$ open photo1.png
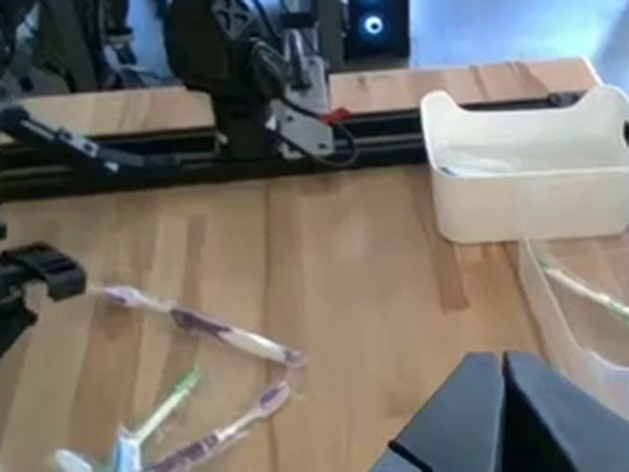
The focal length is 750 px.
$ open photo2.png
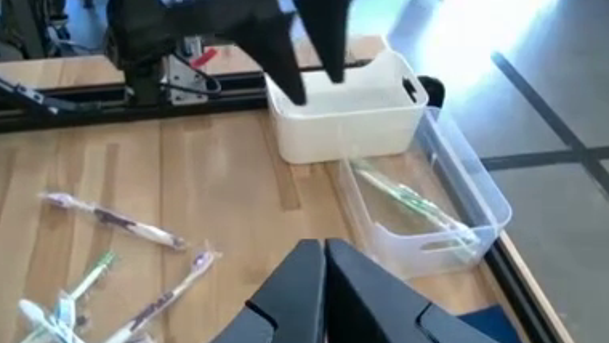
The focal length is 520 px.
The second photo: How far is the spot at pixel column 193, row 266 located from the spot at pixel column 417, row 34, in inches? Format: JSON {"estimate_in": 94.2}
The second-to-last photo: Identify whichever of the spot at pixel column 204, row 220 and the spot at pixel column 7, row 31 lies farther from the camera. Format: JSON {"estimate": "spot at pixel column 204, row 220"}
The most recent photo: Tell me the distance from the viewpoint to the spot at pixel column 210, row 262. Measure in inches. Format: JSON {"estimate_in": 21.9}
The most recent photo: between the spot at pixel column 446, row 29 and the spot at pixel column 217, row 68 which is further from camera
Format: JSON {"estimate": "spot at pixel column 446, row 29"}
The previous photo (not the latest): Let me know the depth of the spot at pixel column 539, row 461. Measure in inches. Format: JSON {"estimate_in": 3.2}
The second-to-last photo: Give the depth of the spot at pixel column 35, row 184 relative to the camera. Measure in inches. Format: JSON {"estimate_in": 30.3}
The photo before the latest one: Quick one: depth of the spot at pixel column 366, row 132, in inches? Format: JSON {"estimate_in": 30.9}
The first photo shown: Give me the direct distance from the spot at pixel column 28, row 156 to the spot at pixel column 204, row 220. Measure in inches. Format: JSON {"estimate_in": 7.9}
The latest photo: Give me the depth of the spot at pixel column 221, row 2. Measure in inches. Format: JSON {"estimate_in": 12.0}
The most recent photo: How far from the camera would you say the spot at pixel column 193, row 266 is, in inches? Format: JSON {"estimate_in": 21.7}
